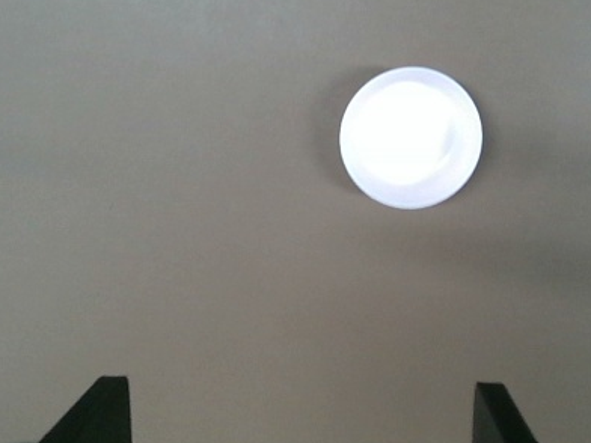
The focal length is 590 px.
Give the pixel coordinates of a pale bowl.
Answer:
(410, 139)

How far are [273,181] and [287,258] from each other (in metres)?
0.077

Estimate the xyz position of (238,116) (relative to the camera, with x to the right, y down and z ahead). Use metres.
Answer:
(-0.052, -0.098, 0.549)

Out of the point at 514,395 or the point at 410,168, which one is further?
the point at 514,395

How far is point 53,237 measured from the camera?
0.603 metres

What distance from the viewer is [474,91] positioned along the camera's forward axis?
0.515m

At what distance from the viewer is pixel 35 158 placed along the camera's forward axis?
586mm

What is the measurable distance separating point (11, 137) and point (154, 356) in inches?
10.20

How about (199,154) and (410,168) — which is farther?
(199,154)

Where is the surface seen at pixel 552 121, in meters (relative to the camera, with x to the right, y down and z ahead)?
(0.234, -0.091, 0.511)

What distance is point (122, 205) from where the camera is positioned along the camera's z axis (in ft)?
1.921

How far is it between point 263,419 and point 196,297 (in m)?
0.148

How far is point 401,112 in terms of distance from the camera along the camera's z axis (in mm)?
507

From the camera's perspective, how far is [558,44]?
494 millimetres

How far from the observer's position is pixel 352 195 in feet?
1.816

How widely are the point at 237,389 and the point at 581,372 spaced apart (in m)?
0.347

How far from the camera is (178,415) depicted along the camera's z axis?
63.5cm

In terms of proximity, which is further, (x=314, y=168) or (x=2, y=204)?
(x=2, y=204)
